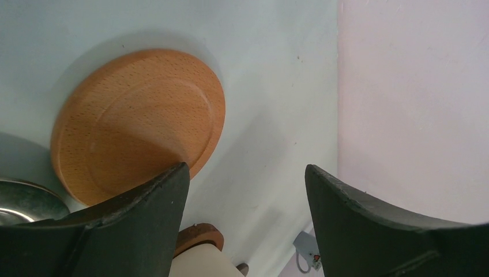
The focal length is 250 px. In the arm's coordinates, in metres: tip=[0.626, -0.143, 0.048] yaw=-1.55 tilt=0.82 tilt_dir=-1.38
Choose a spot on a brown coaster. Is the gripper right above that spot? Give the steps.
Brown coaster: pixel (139, 121)
Going straight down, the gripper lands at: (210, 145)
Error right in the image ≈ -0.038 m
Error up in the image ≈ 0.044 m
Image right, in the arm's axes = (cos(yaw), sin(yaw)) = (cos(-1.55), sin(-1.55)) = (0.021, -1.000)
Image up, in the arm's axes = (-sin(yaw), cos(yaw)) = (1.000, 0.021)
Move = error right × image right + error up × image up = -0.038 × (0.021, -1.000) + 0.044 × (1.000, 0.021) = (0.043, 0.039) m
Target = tip + move = (0.626, -0.143) + (0.043, 0.039) = (0.669, -0.104) m
Distance to move = √(0.043² + 0.039²) = 0.058 m
Lined up (within 0.02 m)? 0.058 ≥ 0.02, so no
